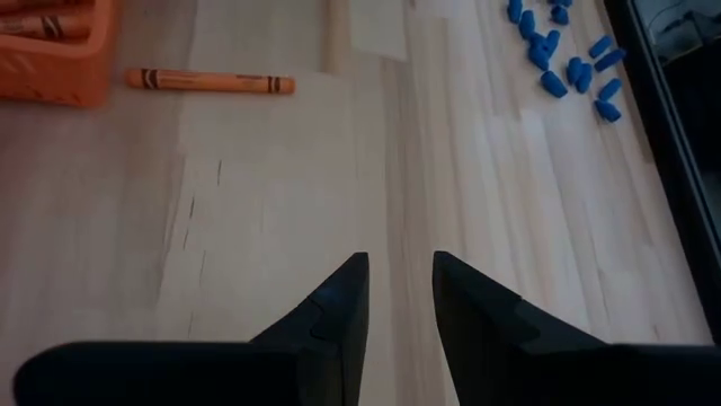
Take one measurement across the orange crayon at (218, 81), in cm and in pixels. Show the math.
Physical size: about 8.3 cm
Edge pixels: (125, 78), (295, 84)
Size in pixels = sqrt((295 - 125)^2 + (84 - 78)^2) = 170 px
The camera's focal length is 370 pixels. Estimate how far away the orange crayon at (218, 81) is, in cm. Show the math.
Distance from the camera = focal length * physical size / size in pixels = 370 * 8.3 / 170 = 18.1 cm
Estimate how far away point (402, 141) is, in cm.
23.0
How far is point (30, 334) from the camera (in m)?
0.135
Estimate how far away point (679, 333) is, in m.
0.271
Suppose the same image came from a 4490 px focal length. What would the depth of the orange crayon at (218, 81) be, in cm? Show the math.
Distance from the camera = focal length * physical size / size in pixels = 4490 * 8.3 / 170 = 219.2 cm
